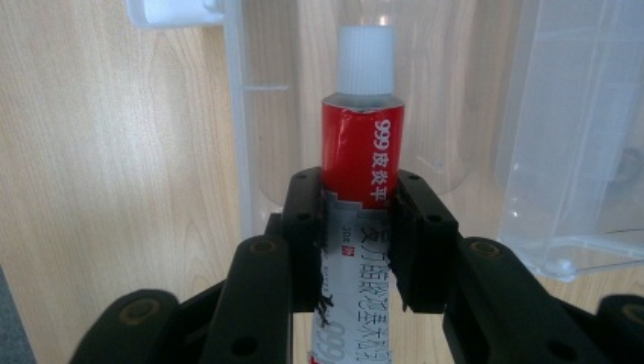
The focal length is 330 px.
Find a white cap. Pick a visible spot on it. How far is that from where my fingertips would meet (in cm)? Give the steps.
Where the fingertips would meet: pixel (347, 201), depth ~ 11.2 cm
White cap: pixel (365, 49), depth ~ 8.2 cm
Ahead = object depth - fingertip depth = 8.2 - 11.2 = -3.0 cm
Right of the fingertips ~ 0.2 cm
Down from the fingertips ~ -4.0 cm
Straight-line distance = sqrt(ahead**2 + right**2 + down**2) = sqrt((-3.0)**2 + 0.2**2 + (-4.0)**2) = 5.0 cm
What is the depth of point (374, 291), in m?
0.092
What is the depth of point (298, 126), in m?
0.237
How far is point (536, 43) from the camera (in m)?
0.251
